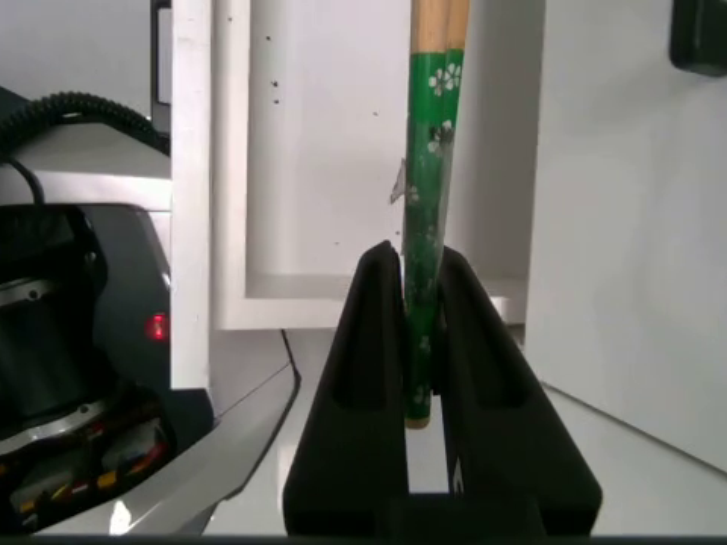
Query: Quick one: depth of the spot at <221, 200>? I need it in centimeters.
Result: 26.8 centimeters
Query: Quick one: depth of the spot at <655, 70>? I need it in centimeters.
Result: 19.6 centimeters
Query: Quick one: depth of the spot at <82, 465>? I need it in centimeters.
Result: 58.8 centimeters
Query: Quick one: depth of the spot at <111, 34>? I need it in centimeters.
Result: 70.1 centimeters
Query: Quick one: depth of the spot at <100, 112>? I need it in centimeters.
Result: 52.7 centimeters
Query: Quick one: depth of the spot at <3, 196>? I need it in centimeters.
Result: 48.6 centimeters
